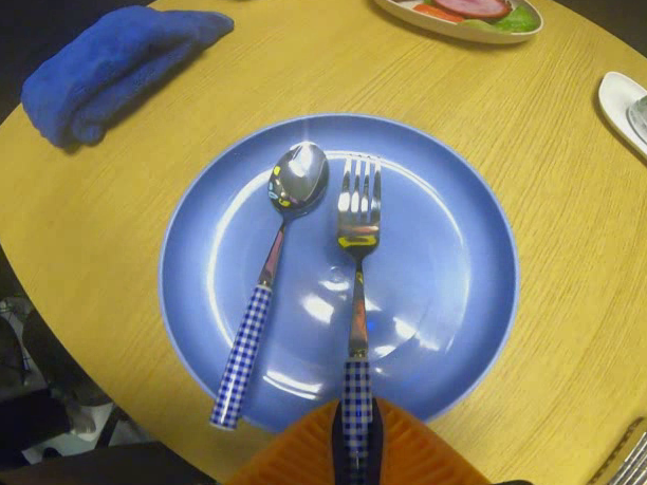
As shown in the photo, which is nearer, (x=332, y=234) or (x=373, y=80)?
(x=332, y=234)

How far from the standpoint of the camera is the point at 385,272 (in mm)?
200

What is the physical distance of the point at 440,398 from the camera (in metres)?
0.158

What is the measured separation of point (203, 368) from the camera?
172 millimetres

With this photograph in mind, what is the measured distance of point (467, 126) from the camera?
0.796 ft

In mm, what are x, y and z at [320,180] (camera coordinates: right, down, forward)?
(-2, -42, 202)

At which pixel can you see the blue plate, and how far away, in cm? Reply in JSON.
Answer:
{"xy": [458, 191], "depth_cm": 20.0}

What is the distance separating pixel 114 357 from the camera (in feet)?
0.667

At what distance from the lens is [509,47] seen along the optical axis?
0.918 feet

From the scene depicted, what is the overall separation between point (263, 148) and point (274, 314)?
0.115m

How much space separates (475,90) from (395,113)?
0.278ft

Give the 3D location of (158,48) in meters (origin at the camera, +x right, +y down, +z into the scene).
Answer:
(-0.148, -0.195, 0.229)

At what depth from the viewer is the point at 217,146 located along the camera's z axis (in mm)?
247

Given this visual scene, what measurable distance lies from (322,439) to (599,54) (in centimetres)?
56.1

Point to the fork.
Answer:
(358, 223)

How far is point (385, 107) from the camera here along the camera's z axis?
0.251 metres

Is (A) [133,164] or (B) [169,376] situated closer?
(B) [169,376]

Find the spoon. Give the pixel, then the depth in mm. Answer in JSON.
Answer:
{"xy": [250, 341], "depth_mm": 163}

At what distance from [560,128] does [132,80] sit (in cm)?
37.5

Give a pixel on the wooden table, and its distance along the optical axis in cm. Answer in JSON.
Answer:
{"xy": [595, 297], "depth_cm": 19.1}

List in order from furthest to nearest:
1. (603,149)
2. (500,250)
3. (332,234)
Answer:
(603,149), (332,234), (500,250)
